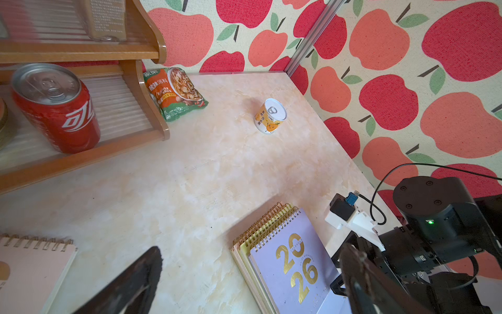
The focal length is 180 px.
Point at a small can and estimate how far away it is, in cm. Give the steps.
Pixel: (271, 116)
Opposite edges: (258, 128), (281, 103)
Size in the image = sqrt((281 - 258)^2 + (128 - 103)^2) = 34 px
Physical size ≈ 9.5 cm
Depth = focal length * physical size / size in the image = 180 * 9.5 / 34 = 50.3 cm
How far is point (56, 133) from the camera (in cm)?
22.0
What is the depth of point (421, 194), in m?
0.226
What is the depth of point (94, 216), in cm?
25.3
